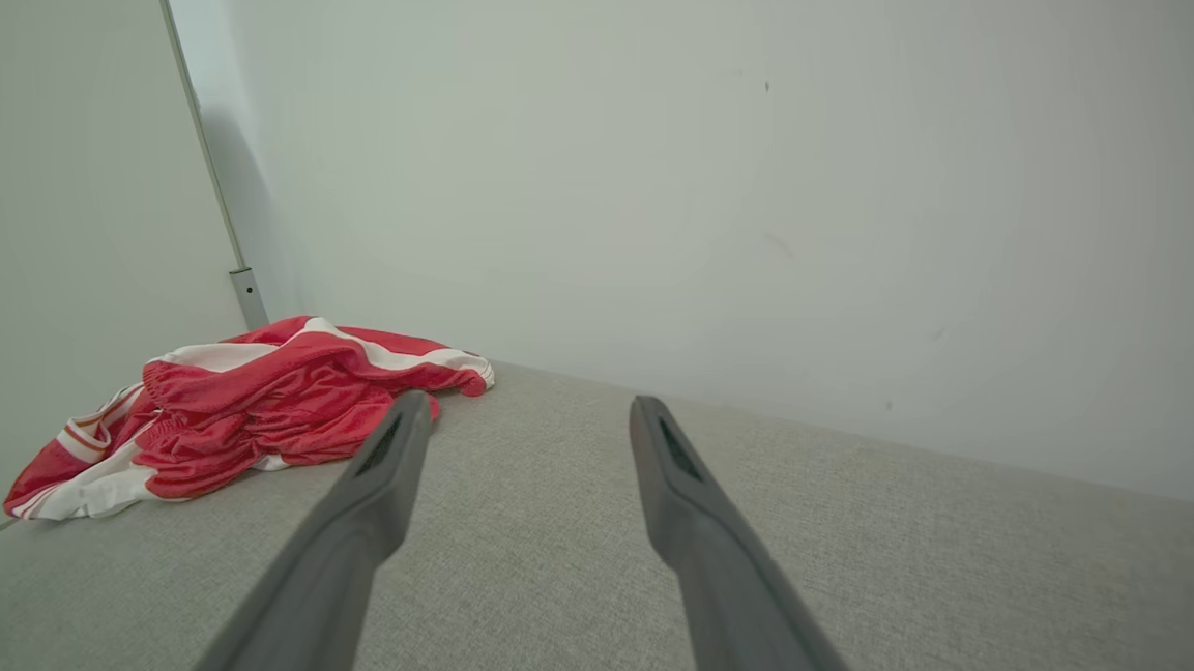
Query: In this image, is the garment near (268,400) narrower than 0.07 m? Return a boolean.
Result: False
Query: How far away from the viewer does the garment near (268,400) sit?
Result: 34.7 cm.
